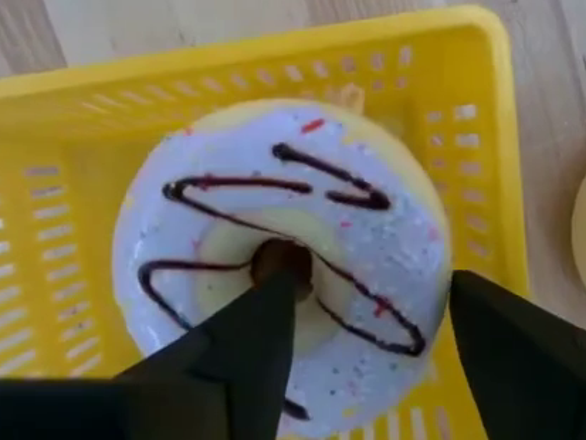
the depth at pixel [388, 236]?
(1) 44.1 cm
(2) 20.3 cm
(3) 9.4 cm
3
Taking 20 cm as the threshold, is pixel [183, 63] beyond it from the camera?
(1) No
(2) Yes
1
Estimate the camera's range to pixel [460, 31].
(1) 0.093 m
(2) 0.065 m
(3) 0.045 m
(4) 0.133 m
1
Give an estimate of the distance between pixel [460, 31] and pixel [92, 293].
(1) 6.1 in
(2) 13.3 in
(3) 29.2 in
1
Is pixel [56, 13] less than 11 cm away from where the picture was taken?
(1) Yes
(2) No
2
